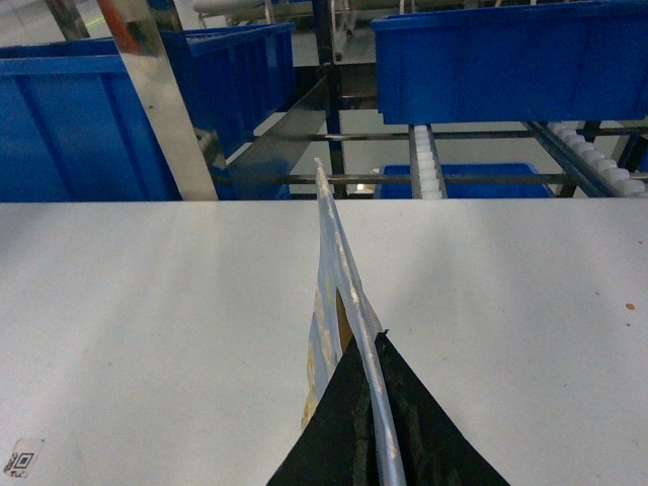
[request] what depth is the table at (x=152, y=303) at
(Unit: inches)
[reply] Roughly 12.2 inches
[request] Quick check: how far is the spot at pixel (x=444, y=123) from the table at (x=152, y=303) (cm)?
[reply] Roughly 60.9 centimeters
